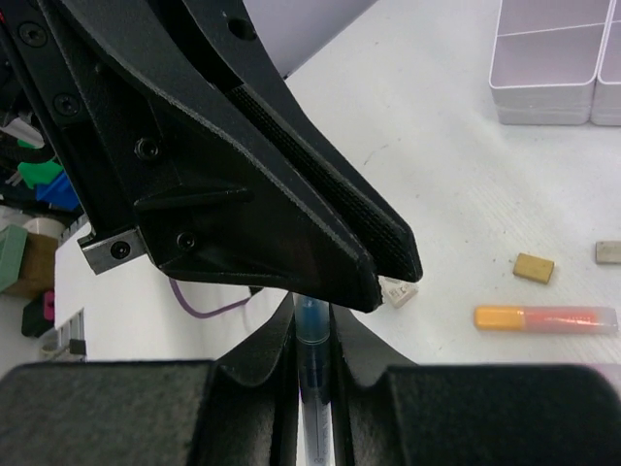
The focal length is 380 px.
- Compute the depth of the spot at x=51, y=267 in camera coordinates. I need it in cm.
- Maybe 227.5 centimetres.
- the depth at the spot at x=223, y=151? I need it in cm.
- That's 8.7 centimetres.
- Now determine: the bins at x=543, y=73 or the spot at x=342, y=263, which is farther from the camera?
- The bins at x=543, y=73 is the farther one.
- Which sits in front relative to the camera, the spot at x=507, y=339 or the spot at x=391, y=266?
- The spot at x=391, y=266 is the nearer one.
